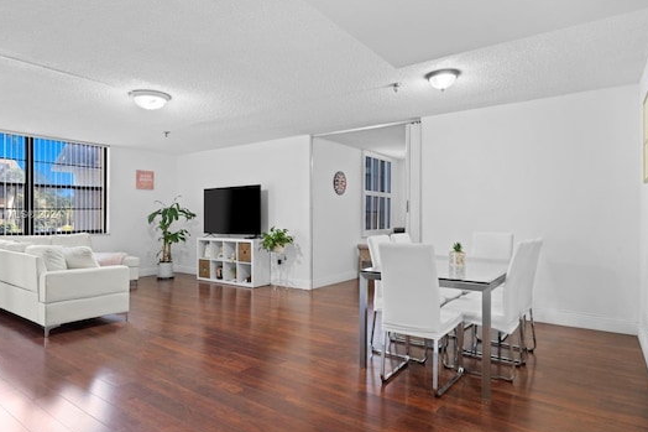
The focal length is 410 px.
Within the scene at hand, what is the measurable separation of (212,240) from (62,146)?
9.82ft

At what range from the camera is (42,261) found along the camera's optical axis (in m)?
3.98

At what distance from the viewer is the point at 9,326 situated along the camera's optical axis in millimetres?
4200

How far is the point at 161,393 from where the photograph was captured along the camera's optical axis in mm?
2685

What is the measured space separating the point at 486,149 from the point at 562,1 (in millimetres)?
3032

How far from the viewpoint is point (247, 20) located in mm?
2663

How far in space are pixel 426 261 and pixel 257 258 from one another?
437 centimetres

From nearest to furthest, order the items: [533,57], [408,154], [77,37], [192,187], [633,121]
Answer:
[77,37] → [533,57] → [633,121] → [408,154] → [192,187]

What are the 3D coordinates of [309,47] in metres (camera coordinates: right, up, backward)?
(-0.11, 1.29, -3.13)

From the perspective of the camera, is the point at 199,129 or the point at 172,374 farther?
the point at 199,129

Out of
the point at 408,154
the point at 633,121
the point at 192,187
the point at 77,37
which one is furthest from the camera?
the point at 192,187

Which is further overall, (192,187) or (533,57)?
(192,187)

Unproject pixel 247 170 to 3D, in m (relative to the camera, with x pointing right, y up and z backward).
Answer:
(-1.39, 0.83, -7.30)

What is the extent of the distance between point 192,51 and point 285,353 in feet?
8.53

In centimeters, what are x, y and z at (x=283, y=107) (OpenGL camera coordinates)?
(-49, 130, -485)

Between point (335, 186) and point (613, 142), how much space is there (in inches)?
155

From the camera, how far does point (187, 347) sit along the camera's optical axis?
11.8 feet

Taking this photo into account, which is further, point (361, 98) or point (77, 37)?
point (361, 98)

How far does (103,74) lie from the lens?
3606 mm

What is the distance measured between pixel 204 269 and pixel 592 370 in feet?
19.2

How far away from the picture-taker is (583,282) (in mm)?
4427

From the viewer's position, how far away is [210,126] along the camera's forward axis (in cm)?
588

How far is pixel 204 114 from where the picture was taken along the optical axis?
5162 millimetres
